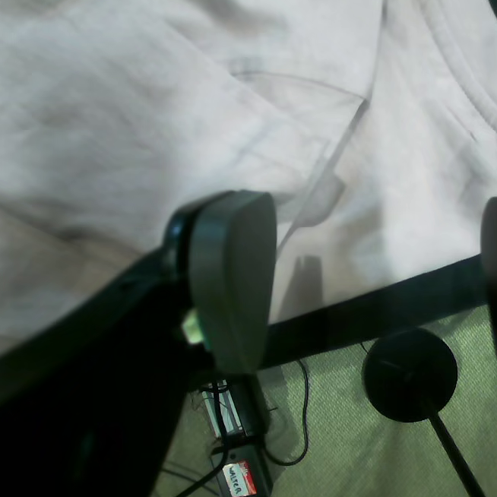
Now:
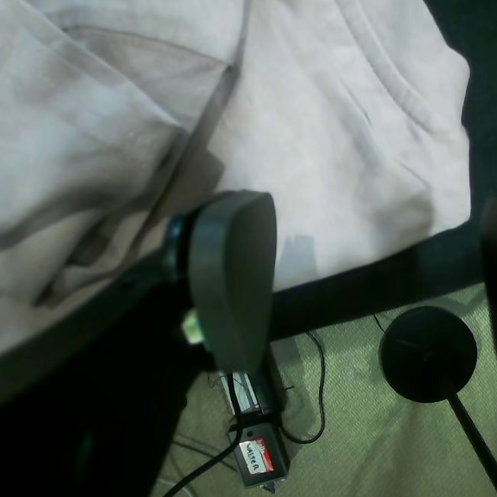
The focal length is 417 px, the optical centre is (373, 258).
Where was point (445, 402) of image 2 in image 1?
[427, 421]
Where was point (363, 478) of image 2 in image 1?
out of view
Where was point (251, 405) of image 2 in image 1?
[234, 427]
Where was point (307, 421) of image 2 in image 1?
[290, 442]
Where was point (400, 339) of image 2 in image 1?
[382, 359]
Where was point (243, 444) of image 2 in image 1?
[226, 467]
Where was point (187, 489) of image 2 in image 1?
out of view
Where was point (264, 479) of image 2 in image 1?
out of view
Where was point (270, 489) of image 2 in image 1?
out of view
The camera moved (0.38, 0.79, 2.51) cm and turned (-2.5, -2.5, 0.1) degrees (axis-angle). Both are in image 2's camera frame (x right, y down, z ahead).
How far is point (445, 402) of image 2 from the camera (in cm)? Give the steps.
Same point in image 1: (427, 421)
Lens distortion: small
Without the rotation = (427, 421) rotated by (2.5, 2.5, -0.1) degrees = (445, 401)
Disparity in y = 401 - 402 = -1 px, too small to triangulate
Depth ≈ 95.9 cm
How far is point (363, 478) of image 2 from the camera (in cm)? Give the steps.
Same point in image 1: out of view, so can't triangulate
Depth ≈ 96.8 cm
